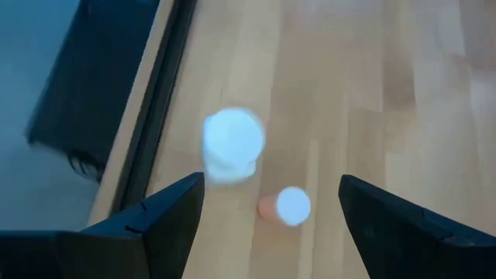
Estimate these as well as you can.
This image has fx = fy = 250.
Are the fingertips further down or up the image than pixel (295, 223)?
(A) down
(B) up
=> B
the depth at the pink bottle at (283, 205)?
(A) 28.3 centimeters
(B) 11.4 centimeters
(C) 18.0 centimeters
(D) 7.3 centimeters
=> C
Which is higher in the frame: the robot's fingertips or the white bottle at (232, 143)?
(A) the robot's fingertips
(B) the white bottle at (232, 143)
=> B
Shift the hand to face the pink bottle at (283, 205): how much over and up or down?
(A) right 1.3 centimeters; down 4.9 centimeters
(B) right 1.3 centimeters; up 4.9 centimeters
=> A
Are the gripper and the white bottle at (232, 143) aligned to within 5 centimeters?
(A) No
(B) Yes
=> B
